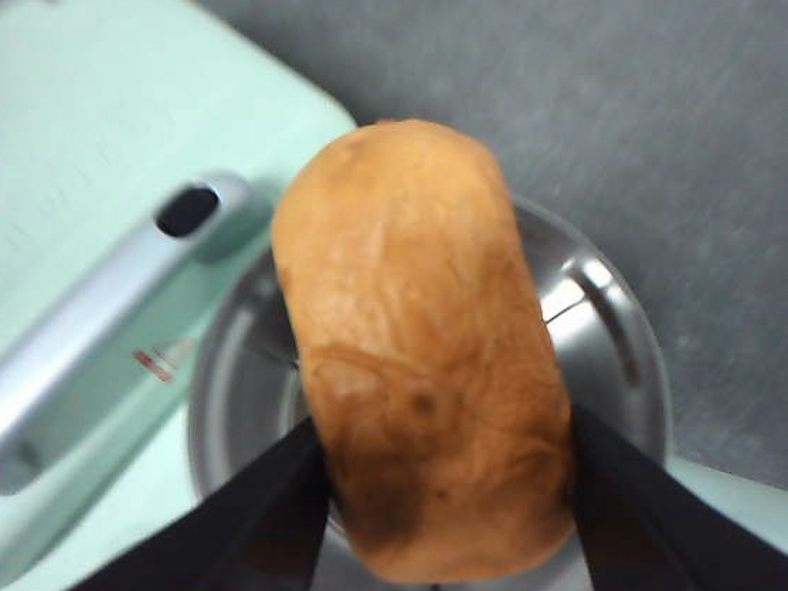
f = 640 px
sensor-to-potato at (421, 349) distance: 10.8 cm
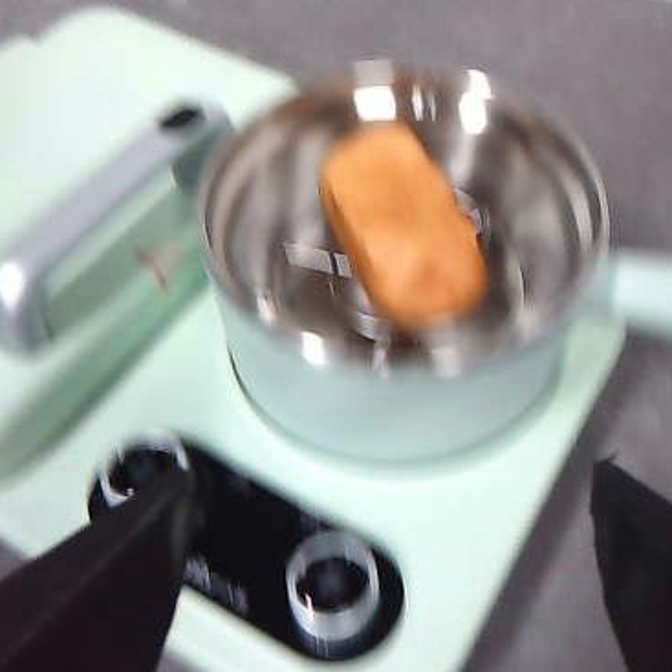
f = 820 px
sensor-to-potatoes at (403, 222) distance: 32.0 cm
